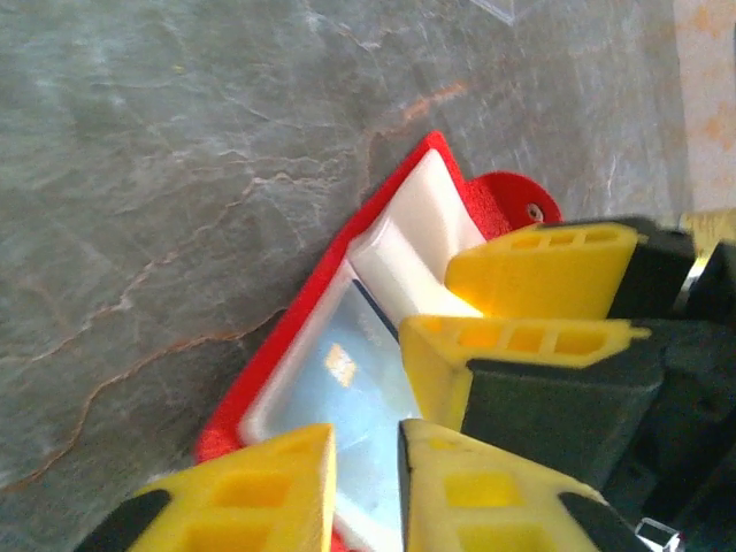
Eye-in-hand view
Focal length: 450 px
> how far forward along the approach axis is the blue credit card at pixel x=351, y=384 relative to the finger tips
38 mm
